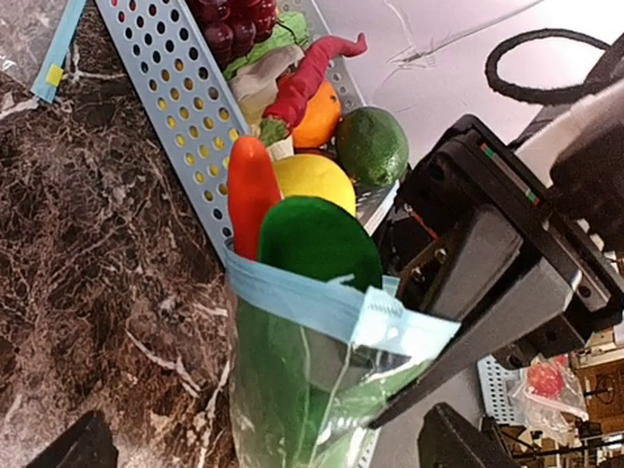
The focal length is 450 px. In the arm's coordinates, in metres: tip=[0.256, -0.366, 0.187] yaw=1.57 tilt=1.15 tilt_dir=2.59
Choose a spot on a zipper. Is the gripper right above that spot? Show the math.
Zipper: pixel (302, 302)
Going straight down, the gripper lands at: (18, 403)
Error right in the picture ≈ 0.019 m
Error up in the picture ≈ 0.036 m
Picture right, in the arm's axes = (cos(yaw), sin(yaw)) = (cos(1.57), sin(1.57)) = (0.001, 1.000)
Picture up, in the arm's axes = (-sin(yaw), cos(yaw)) = (-1.000, 0.001)
Move = error right × picture right + error up × picture up = 0.019 × (0.001, 1.000) + 0.036 × (-1.000, 0.001) = (-0.036, 0.019) m
Goal = tip + move = (0.256, -0.366) + (-0.036, 0.019) = (0.220, -0.347) m
Length of the move = √((-0.036)² + 0.019²) = 0.041 m
Lined up (within 0.02 m)? 0.041 ≥ 0.02, so no
